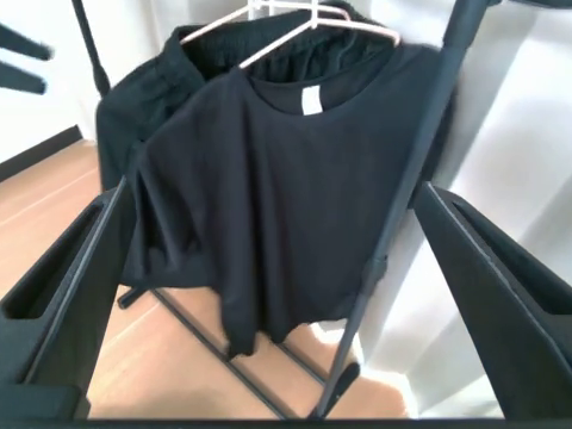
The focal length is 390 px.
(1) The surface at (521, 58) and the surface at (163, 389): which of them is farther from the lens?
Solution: the surface at (163, 389)
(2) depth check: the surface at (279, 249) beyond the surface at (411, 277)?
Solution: no
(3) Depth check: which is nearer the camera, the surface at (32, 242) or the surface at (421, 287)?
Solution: the surface at (421, 287)
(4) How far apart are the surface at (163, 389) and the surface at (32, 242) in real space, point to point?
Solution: 0.826 m
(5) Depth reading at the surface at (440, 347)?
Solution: 0.998 m
